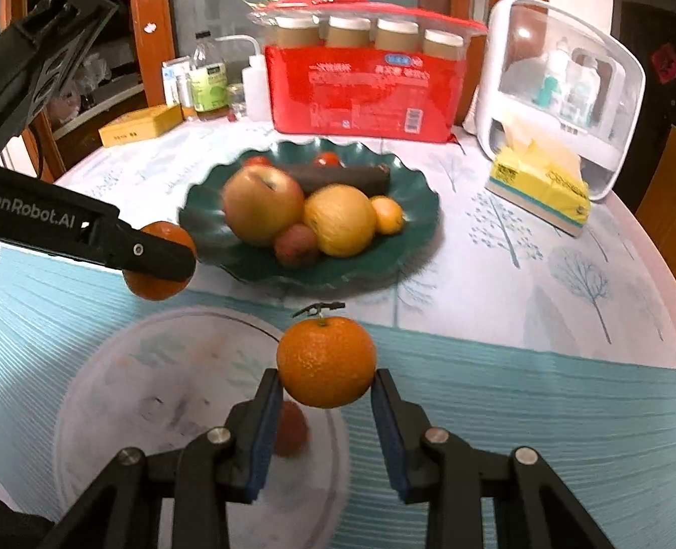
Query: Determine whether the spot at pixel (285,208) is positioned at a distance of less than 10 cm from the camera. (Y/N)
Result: N
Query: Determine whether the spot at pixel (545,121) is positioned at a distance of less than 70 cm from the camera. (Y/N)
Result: Y
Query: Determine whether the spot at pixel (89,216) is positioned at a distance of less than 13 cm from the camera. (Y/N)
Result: Y
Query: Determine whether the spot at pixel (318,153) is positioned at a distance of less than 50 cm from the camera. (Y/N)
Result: Y
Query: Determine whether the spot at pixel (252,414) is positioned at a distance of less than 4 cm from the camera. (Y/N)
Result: N
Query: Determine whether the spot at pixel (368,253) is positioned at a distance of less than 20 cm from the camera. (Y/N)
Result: N
